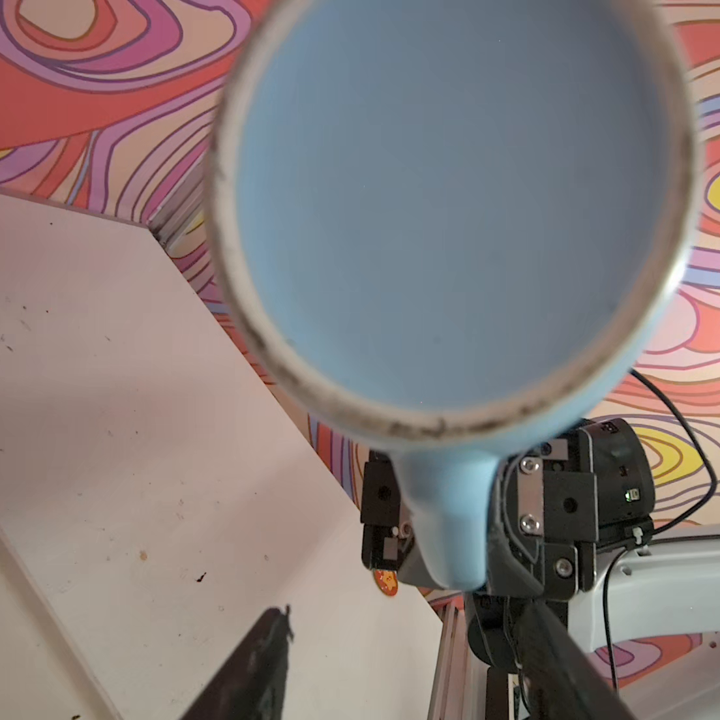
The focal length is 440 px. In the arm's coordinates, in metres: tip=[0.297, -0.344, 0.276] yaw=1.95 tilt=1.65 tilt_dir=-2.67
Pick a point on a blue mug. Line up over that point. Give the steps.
Blue mug: at (456, 167)
Where the gripper would land: (402, 637)
Gap right in the picture ≈ -0.058 m, ignoring height (the point only appears right of the landing spot because of the viewpoint)
Gap up in the picture ≈ -0.014 m, ignoring height (the point only appears above the landing spot because of the viewpoint)
Picture right, in the arm's axes = (cos(yaw), sin(yaw)) = (cos(1.95), sin(1.95)) = (-0.370, 0.929)
Picture up, in the arm's axes = (-sin(yaw), cos(yaw)) = (-0.929, -0.370)
Move = gap right * picture right + gap up * picture up = -0.058 * (-0.370, 0.929) + (-0.014) * (-0.929, -0.370) = (0.034, -0.049) m
New position = tip + move = (0.297, -0.344) + (0.034, -0.049) = (0.331, -0.393) m
Length of the move = sqrt(0.034^2 + (-0.049)^2) = 0.060 m
Lined up before the move (within 0.02 m)? 0.060 >= 0.02, so no
